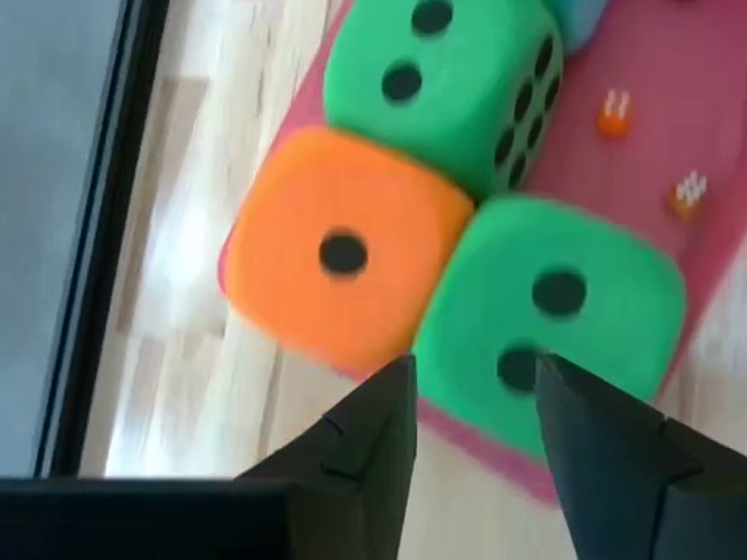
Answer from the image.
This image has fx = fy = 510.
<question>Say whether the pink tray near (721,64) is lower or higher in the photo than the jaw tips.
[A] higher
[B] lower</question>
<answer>[A]</answer>
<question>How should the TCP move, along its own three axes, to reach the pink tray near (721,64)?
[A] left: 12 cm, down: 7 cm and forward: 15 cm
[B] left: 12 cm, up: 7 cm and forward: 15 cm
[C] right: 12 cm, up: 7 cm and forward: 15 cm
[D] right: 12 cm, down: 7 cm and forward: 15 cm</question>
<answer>[C]</answer>
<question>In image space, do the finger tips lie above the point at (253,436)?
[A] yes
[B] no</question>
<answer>[A]</answer>
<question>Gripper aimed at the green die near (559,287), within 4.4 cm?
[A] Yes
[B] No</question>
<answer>[A]</answer>
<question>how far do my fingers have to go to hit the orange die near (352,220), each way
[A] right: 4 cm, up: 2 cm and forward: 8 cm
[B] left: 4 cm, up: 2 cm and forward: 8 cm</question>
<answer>[B]</answer>
